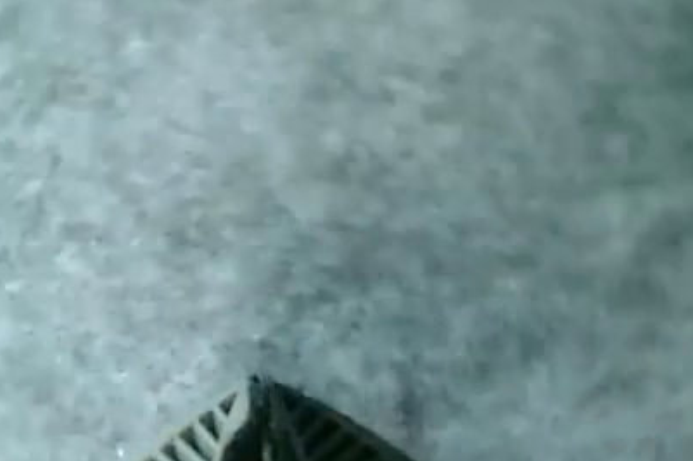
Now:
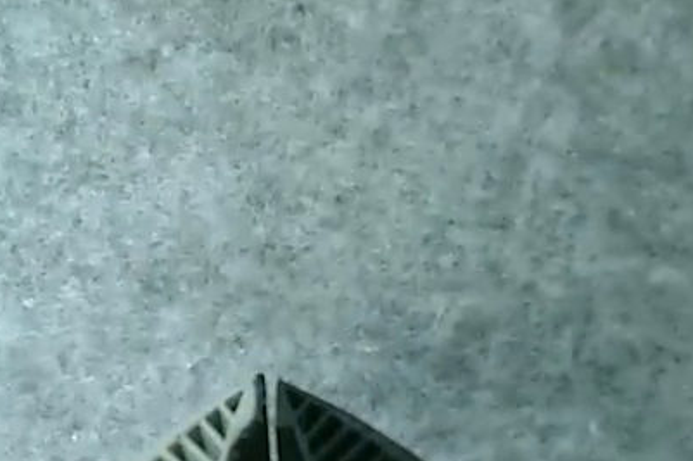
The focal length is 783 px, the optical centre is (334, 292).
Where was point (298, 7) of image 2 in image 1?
out of view
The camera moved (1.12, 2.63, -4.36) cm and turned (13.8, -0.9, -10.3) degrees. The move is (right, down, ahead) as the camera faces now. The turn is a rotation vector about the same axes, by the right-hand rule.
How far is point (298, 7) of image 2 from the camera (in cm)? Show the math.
Same point in image 1: out of view, so can't triangulate
Estimated depth ≈ 13.6 cm
